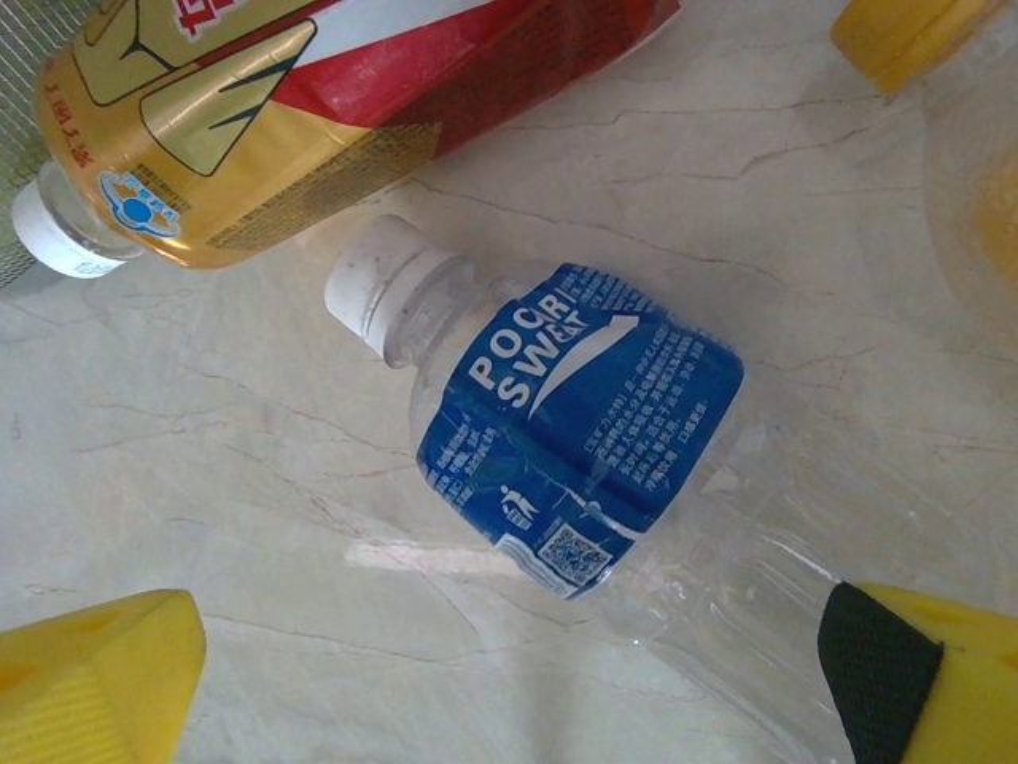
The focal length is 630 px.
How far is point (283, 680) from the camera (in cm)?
23.1
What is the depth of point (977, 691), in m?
0.065
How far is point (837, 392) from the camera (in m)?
0.157
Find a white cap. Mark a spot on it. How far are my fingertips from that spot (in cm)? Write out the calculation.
Where the fingertips would meet: pixel (511, 619), depth ~ 9.3 cm
White cap: pixel (379, 274), depth ~ 14.1 cm
Ahead = object depth - fingertip depth = 14.1 - 9.3 = 4.8 cm
Right of the fingertips ~ -2.9 cm
Down from the fingertips ~ -6.0 cm
Total distance = sqrt(ahead**2 + right**2 + down**2) = sqrt(4.8**2 + (-2.9)**2 + (-6.0)**2) = 8.2 cm
